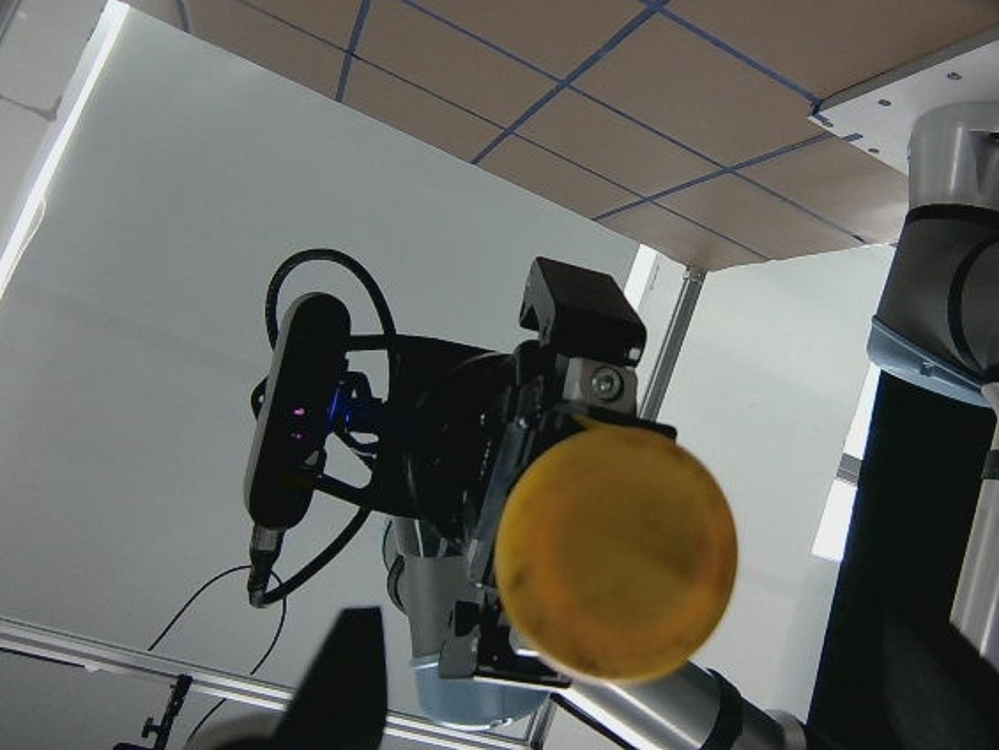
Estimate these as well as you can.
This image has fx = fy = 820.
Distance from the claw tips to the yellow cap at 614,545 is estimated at 2.9 cm.
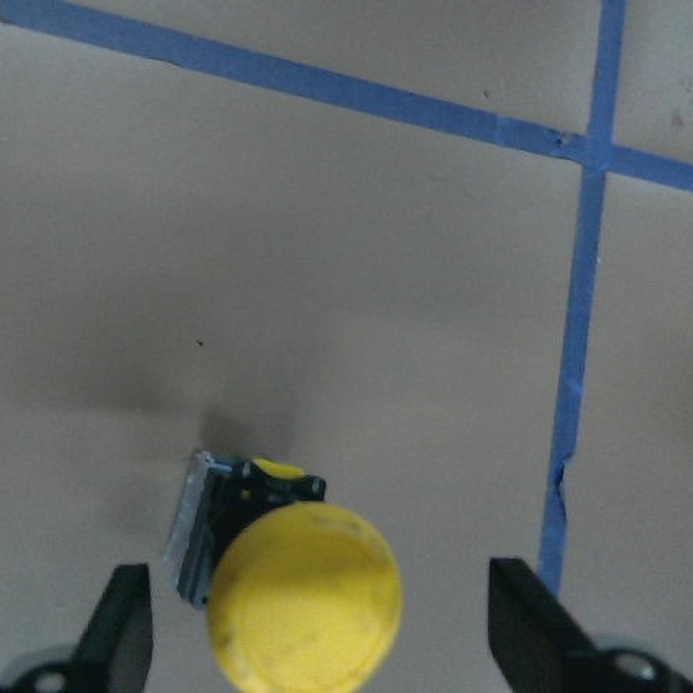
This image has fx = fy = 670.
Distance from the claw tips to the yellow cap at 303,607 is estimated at 3.8 cm.
